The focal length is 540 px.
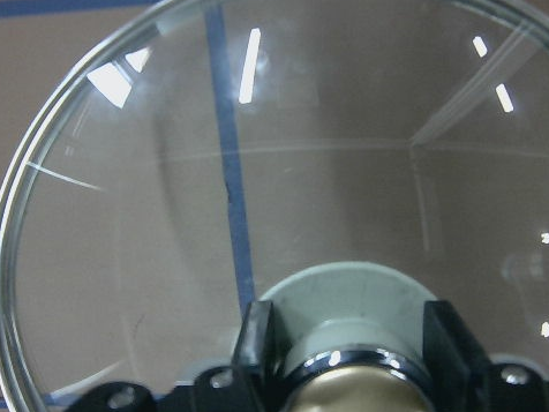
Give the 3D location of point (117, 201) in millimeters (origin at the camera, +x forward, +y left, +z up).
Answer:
(313, 89, 3)

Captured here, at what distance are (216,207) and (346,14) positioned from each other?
4.94 inches

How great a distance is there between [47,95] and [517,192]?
262 millimetres

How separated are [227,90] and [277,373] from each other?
195 millimetres

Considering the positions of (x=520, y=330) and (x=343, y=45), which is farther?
(x=520, y=330)

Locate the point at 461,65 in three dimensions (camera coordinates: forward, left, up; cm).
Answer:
(26.5, -9.4, 7.1)

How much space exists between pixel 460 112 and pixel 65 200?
0.734 feet

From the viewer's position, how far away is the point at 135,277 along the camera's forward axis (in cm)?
32.4

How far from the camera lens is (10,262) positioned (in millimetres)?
187

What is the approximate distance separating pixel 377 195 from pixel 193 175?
4.07 inches

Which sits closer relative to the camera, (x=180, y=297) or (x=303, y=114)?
(x=303, y=114)

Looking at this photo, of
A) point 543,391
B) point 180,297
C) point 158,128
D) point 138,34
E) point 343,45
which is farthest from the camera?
point 180,297

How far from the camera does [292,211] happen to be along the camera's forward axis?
304 mm

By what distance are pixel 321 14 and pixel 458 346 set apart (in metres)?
0.199

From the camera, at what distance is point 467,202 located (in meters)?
0.289

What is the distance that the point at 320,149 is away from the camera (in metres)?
0.294

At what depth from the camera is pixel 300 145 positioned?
29.4 centimetres

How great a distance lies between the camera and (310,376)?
4.94 inches

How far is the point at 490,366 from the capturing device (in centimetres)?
11.0

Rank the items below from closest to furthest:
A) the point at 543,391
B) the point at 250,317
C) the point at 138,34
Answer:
1. the point at 543,391
2. the point at 250,317
3. the point at 138,34

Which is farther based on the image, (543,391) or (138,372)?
(138,372)

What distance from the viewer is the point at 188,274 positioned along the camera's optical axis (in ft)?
1.049

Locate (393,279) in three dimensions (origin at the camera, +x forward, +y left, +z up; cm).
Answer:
(14.7, -3.3, -2.0)
